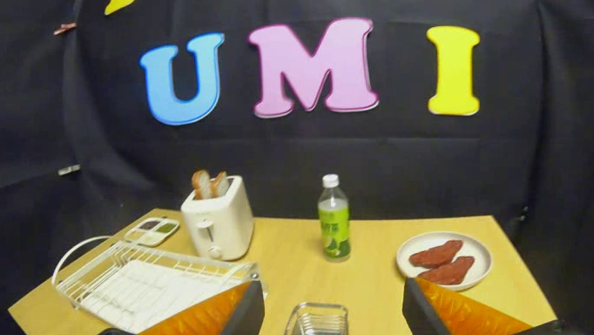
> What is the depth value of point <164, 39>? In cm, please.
Its depth is about 79 cm.
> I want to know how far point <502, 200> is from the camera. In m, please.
The camera is 0.74 m from point <502, 200>.
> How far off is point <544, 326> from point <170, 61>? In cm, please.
~101 cm
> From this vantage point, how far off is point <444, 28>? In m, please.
I'd estimate 0.63 m.
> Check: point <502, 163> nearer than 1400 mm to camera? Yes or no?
yes
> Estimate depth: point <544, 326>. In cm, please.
5 cm.
